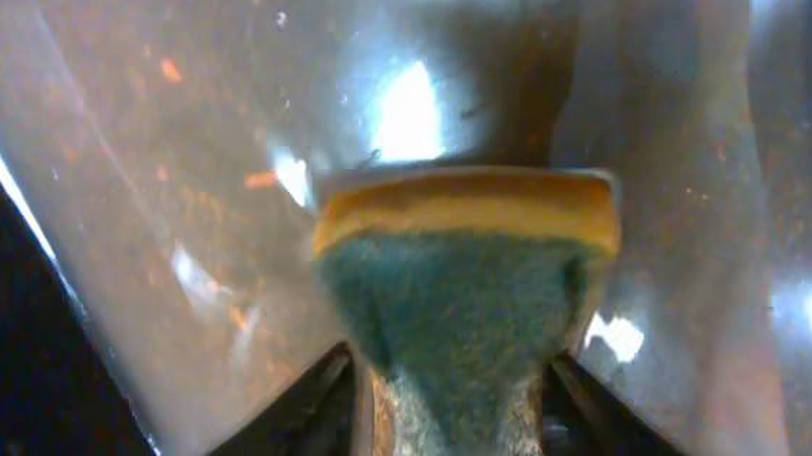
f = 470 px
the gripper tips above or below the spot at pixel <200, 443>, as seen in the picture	Above.
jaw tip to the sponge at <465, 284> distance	1.0 in.
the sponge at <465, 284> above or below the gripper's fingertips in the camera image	Above.
